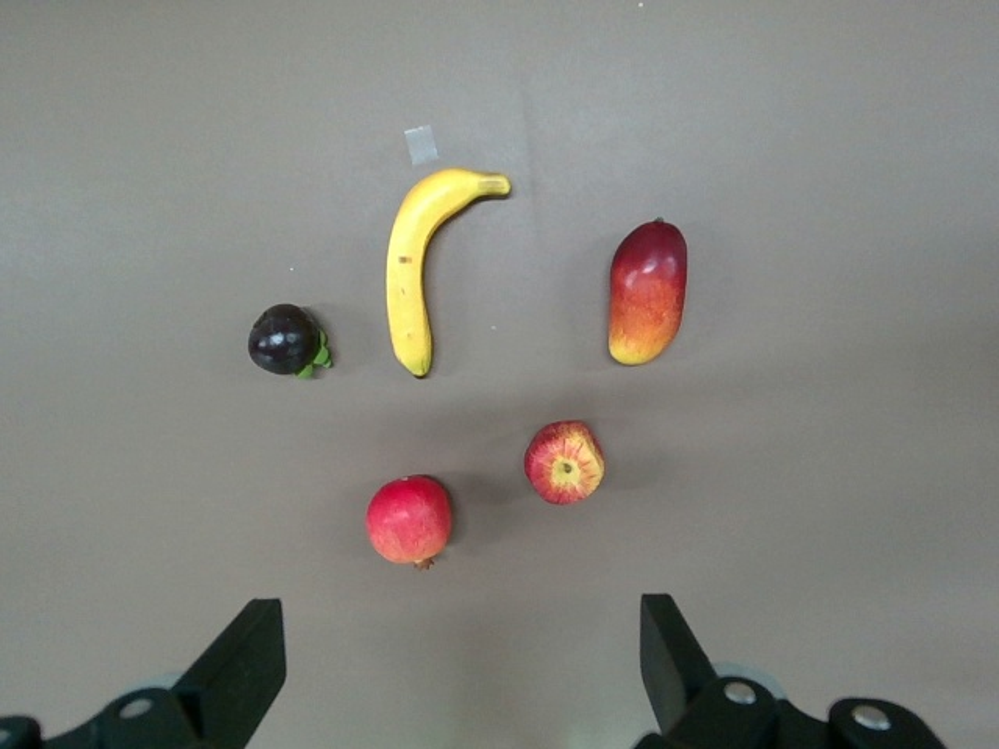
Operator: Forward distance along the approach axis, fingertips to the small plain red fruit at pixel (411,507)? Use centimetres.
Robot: About 36.3 cm, forward only.
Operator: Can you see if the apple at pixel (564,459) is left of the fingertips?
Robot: no
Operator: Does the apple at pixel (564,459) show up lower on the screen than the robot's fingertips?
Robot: No.
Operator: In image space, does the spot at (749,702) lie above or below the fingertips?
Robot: In the picture, the spot at (749,702) is below the fingertips.
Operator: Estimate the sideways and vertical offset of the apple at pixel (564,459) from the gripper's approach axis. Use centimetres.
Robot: To center the apple at pixel (564,459) on the tool axis, the gripper moves 6.1 cm right and 3.5 cm down.
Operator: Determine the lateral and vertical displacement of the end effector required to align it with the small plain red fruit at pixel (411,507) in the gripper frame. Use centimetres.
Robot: It's 7.2 cm left and 8.2 cm down in the gripper's frame.
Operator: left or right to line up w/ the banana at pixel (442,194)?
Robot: Going by the photo, left.
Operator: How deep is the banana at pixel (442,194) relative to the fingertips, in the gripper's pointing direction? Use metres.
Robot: Roughly 0.359 m.
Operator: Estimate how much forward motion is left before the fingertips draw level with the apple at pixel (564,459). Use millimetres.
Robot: I'd say 351 mm.
